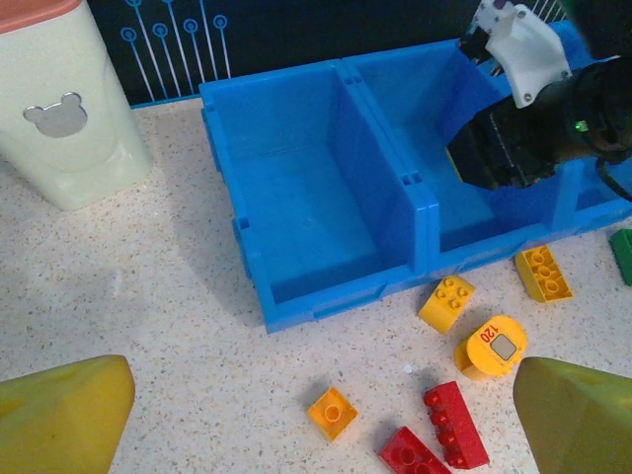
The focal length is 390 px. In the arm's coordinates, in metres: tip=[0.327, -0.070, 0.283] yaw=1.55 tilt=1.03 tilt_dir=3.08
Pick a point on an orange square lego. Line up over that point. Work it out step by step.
Orange square lego: at (332, 412)
Going straight down, the gripper lands at: (298, 447)
Offset right in the picture: about 0.027 m
Offset up in the picture: about 0.026 m
Picture right, in the arm's axes = (cos(yaw), sin(yaw)) = (cos(1.55), sin(1.55)) = (0.021, 1.000)
Picture up, in the arm's axes = (-sin(yaw), cos(yaw)) = (-1.000, 0.021)
Move = offset right * picture right + offset up * picture up = 0.027 * (0.021, 1.000) + 0.026 * (-1.000, 0.021) = (-0.025, 0.028) m
Target = tip + move = (0.327, -0.070) + (-0.025, 0.028) = (0.302, -0.042) m
Length of the move = sqrt((-0.025)^2 + 0.028^2) = 0.038 m
Lined up before the move (within 0.02 m)? 0.038 >= 0.02, so no
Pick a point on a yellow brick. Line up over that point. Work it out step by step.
Yellow brick: at (441, 310)
Going straight down, the gripper lands at: (298, 447)
Offset right in the picture: about 0.135 m
Offset up in the picture: about 0.119 m
Picture right, in the arm's axes = (cos(yaw), sin(yaw)) = (cos(1.55), sin(1.55)) = (0.021, 1.000)
Picture up, in the arm's axes = (-sin(yaw), cos(yaw)) = (-1.000, 0.021)
Move = offset right * picture right + offset up * picture up = 0.135 * (0.021, 1.000) + 0.119 * (-1.000, 0.021) = (-0.116, 0.137) m
Target = tip + move = (0.327, -0.070) + (-0.116, 0.137) = (0.211, 0.067) m
Length of the move = sqrt((-0.116)^2 + 0.137^2) = 0.180 m
Lined up before the move (within 0.02 m)? 0.180 >= 0.02, so no
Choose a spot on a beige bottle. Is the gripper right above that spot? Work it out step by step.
Beige bottle: at (71, 138)
Going straight down, the gripper lands at: (298, 447)
Offset right in the picture: about -0.226 m
Offset up in the picture: about 0.245 m
Picture right, in the arm's axes = (cos(yaw), sin(yaw)) = (cos(1.55), sin(1.55)) = (0.021, 1.000)
Picture up, in the arm's axes = (-sin(yaw), cos(yaw)) = (-1.000, 0.021)
Move = offset right * picture right + offset up * picture up = -0.226 * (0.021, 1.000) + 0.245 * (-1.000, 0.021) = (-0.250, -0.221) m
Target = tip + move = (0.327, -0.070) + (-0.250, -0.221) = (0.077, -0.291) m
Length of the move = sqrt((-0.250)^2 + (-0.221)^2) = 0.334 m
Lined up (within 0.02 m)? 0.334 >= 0.02, so no
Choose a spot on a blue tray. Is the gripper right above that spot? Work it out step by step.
Blue tray: at (356, 212)
Going straight down, the gripper lands at: (298, 447)
Offset right in the picture: about 0.058 m
Offset up in the picture: about 0.238 m
Picture right, in the arm's axes = (cos(yaw), sin(yaw)) = (cos(1.55), sin(1.55)) = (0.021, 1.000)
Picture up, in the arm's axes = (-sin(yaw), cos(yaw)) = (-1.000, 0.021)
Move = offset right * picture right + offset up * picture up = 0.058 * (0.021, 1.000) + 0.238 * (-1.000, 0.021) = (-0.237, 0.063) m
Target = tip + move = (0.327, -0.070) + (-0.237, 0.063) = (0.090, -0.007) m
Length of the move = sqrt((-0.237)^2 + 0.063^2) = 0.245 m
Lined up (within 0.02 m)? 0.245 >= 0.02, so no
